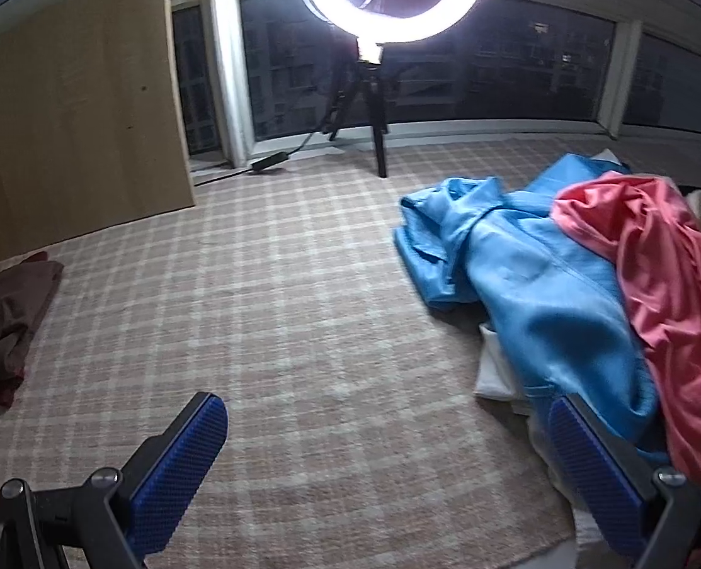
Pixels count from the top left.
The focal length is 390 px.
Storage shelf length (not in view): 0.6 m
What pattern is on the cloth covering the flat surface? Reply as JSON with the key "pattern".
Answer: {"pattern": "plaid"}
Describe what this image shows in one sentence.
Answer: A two-fingered gripper is over a checked cloth surface with a pile of blue and pink fabric on the right, a brown cloth at the left edge, a wooden board at the upper left, and a lit ring light on a tripod by dark windows.
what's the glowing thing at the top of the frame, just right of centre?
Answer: a ring light
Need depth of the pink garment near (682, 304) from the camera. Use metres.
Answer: 0.226 metres.
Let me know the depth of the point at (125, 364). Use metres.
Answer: 0.355 metres.
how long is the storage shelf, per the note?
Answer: The storage shelf is 0.6 m long.
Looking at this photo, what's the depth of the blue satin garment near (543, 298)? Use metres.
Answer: 0.272 metres.
